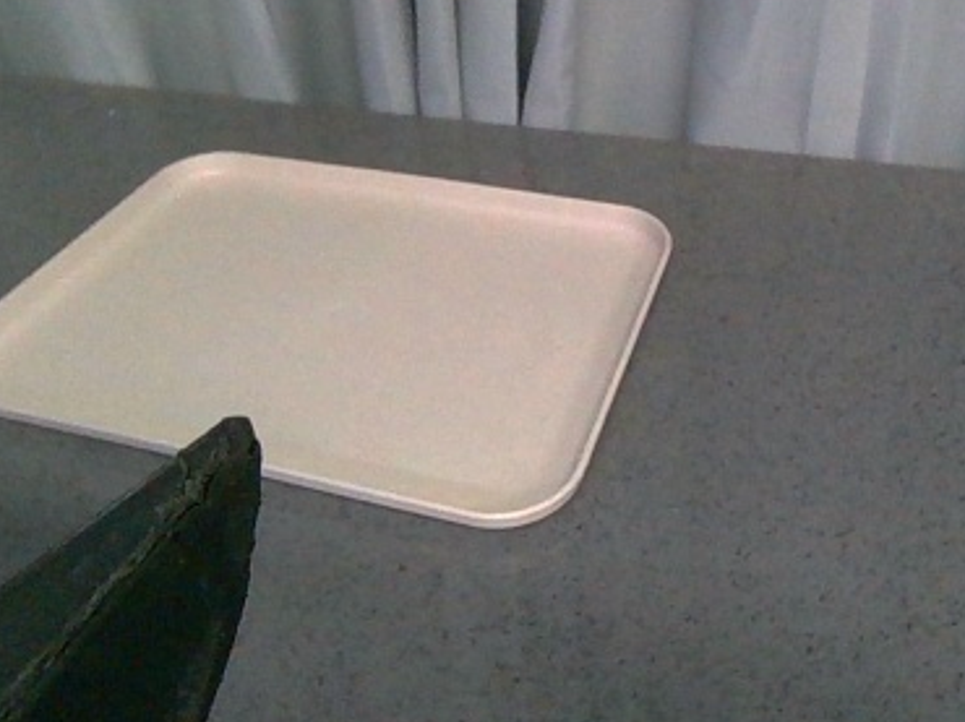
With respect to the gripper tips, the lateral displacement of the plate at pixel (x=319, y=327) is 14.9cm left.
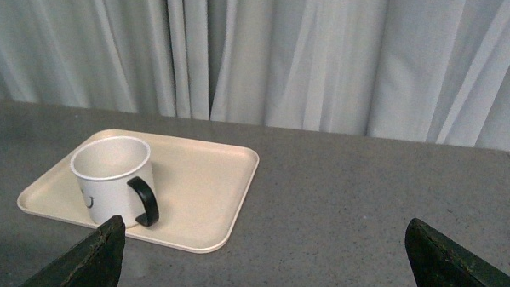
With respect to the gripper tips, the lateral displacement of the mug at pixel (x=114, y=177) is 14.6cm left.
